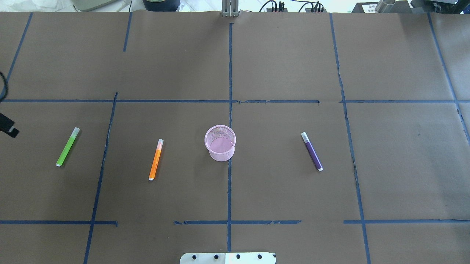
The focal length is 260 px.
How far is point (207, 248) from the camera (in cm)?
73.2
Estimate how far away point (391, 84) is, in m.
0.93
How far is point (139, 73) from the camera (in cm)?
93.4
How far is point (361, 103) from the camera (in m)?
0.90
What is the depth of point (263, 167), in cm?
81.9
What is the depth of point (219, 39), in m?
0.99
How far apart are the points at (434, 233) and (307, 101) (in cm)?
54.3
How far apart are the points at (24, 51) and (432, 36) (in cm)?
156.5
